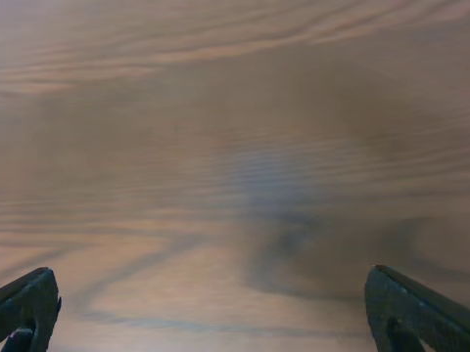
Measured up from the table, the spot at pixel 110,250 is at 0 mm.
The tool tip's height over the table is 138 mm.
